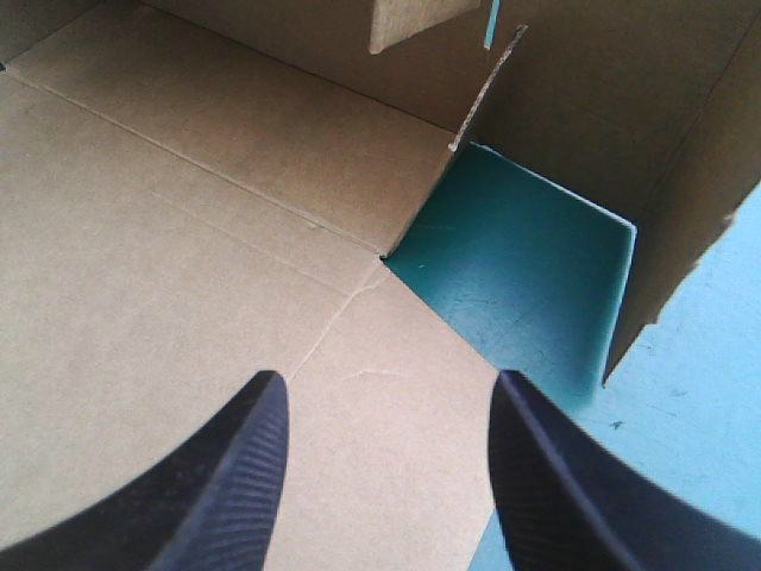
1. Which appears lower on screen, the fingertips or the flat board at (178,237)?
the fingertips
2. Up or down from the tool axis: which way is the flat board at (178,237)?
down
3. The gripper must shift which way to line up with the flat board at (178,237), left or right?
left
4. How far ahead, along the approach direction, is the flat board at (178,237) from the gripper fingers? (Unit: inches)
7.2
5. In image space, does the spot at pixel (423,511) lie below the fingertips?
yes
